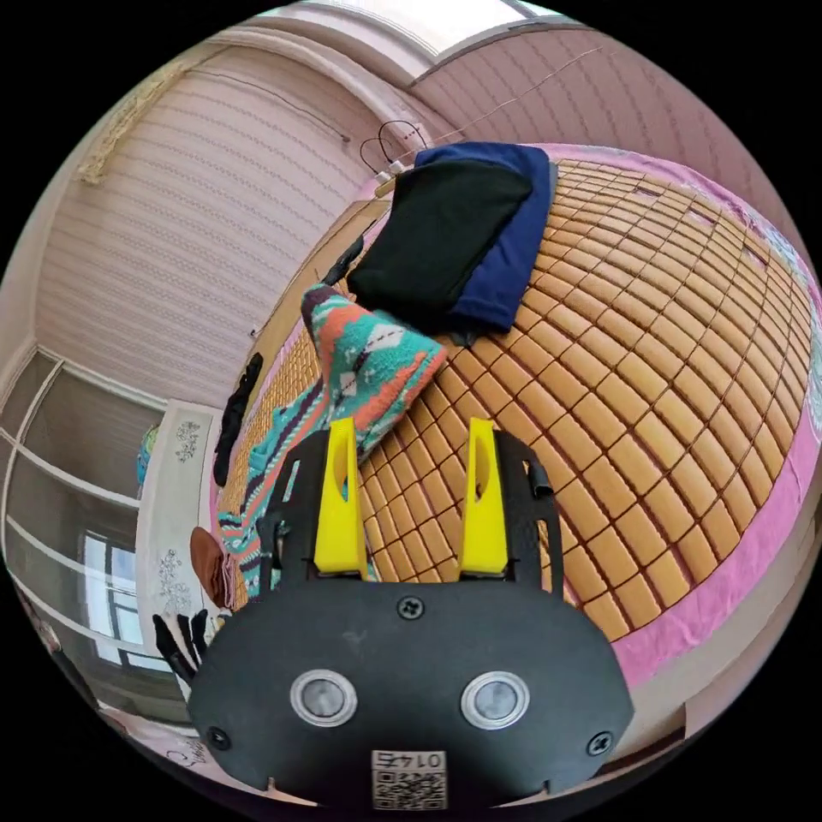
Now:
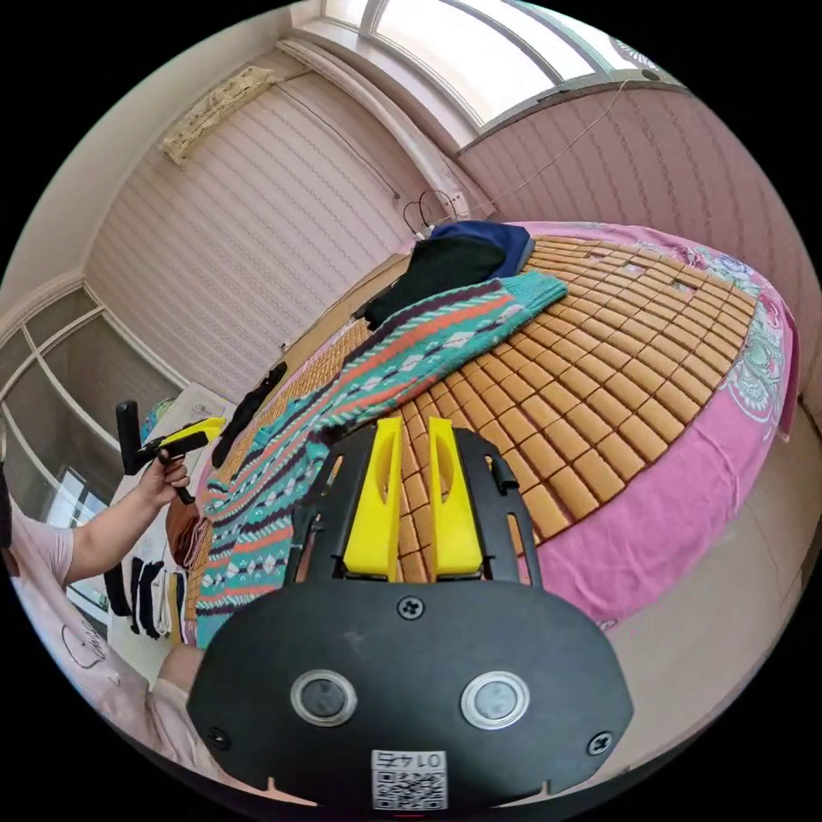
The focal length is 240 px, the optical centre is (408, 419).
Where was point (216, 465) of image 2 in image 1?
[220, 484]
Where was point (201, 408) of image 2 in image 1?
[188, 424]
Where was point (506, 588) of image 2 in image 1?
on the gripper
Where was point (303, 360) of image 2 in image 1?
[278, 347]
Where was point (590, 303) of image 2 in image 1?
[674, 262]
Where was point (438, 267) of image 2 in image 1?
[443, 200]
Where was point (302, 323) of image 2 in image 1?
[267, 303]
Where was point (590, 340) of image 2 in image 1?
[698, 326]
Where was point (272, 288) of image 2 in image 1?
[226, 275]
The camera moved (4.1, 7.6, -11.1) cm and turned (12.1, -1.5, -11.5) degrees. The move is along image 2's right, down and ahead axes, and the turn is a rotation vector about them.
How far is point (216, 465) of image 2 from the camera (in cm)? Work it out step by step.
Match in image 1: (220, 484)
Lens distortion: too large to triangulate
Depth by eye: about 109.6 cm
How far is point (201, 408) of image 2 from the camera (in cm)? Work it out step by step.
Match in image 1: (188, 424)
Lens distortion: too large to triangulate
Depth by eye: about 156.8 cm
